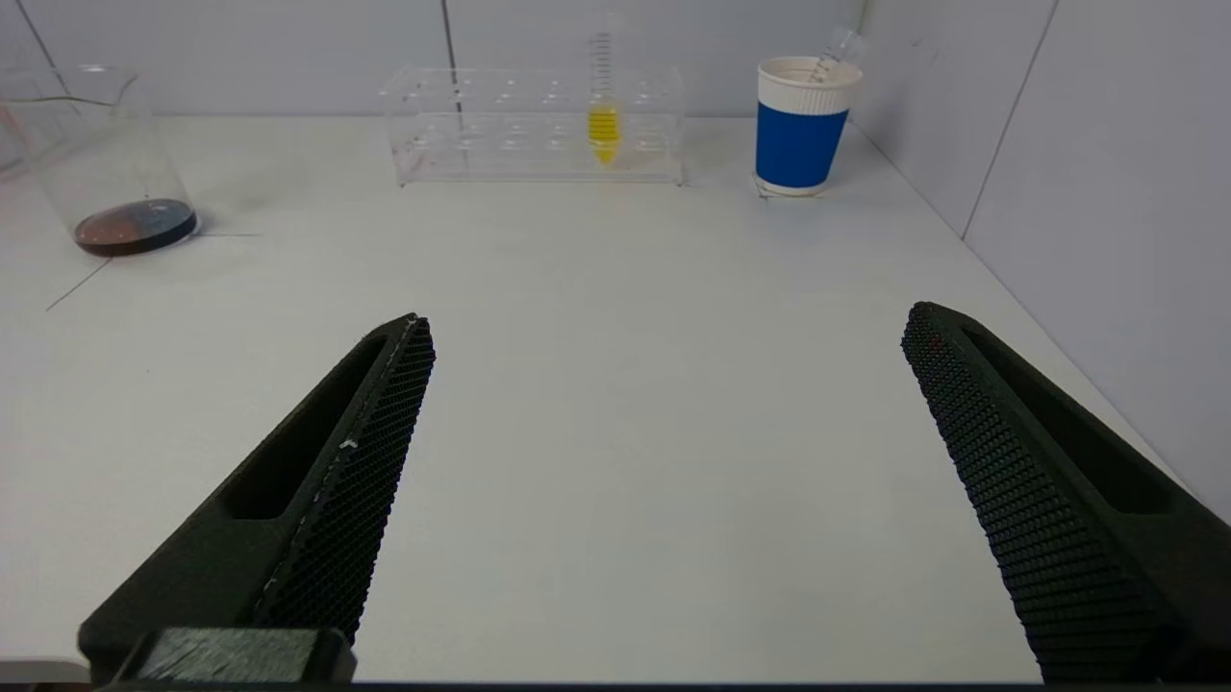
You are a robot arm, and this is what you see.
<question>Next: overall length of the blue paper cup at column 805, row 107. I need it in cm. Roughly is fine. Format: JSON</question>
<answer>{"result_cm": 11}</answer>
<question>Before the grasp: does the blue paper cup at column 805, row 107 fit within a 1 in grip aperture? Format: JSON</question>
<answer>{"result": false}</answer>
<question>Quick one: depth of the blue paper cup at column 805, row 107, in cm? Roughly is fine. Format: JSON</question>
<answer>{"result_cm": 45}</answer>
